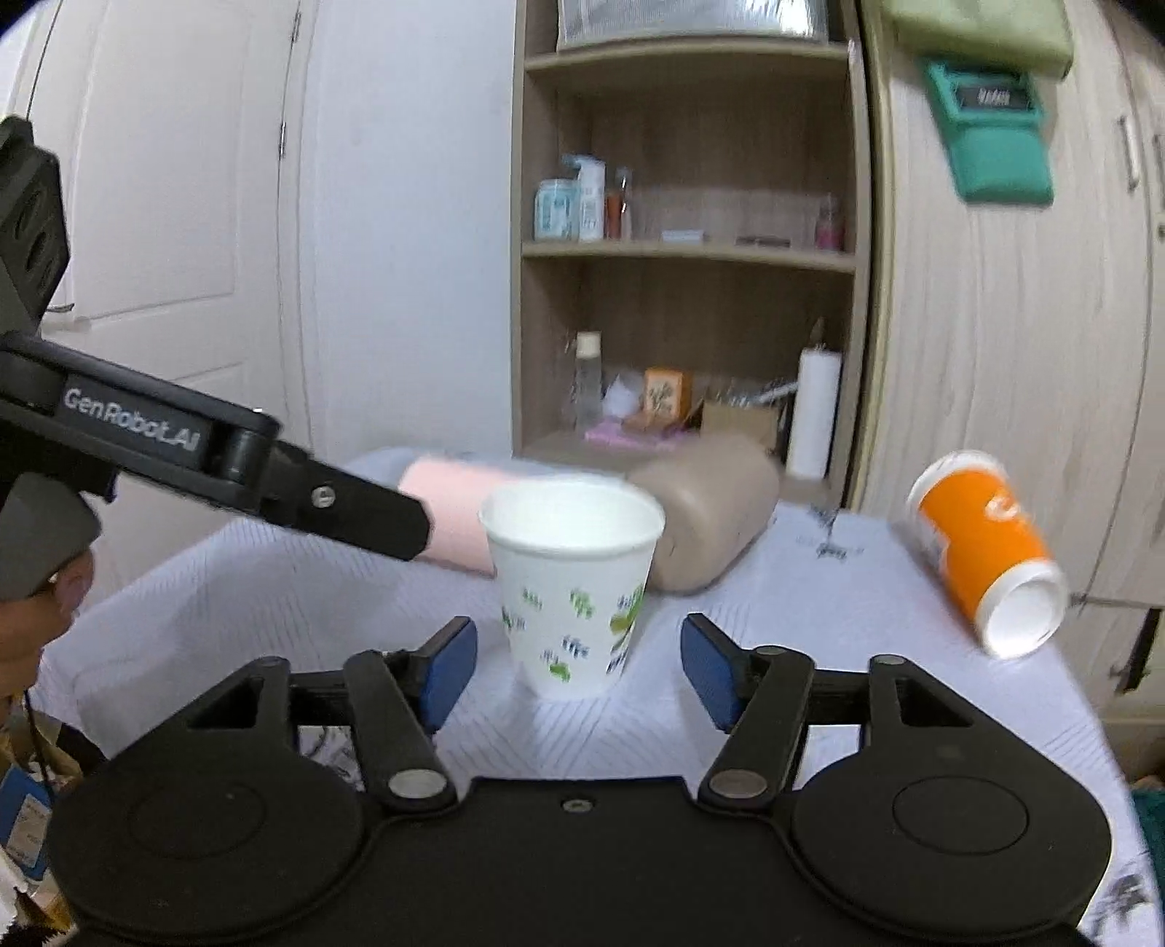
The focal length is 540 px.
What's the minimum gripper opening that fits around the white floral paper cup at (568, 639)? 5.9 cm
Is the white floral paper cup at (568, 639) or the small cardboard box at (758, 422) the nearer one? The white floral paper cup
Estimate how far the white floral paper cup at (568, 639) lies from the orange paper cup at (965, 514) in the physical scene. 26.2 cm
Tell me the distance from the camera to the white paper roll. 66.9 cm
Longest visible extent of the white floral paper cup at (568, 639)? 9.7 cm
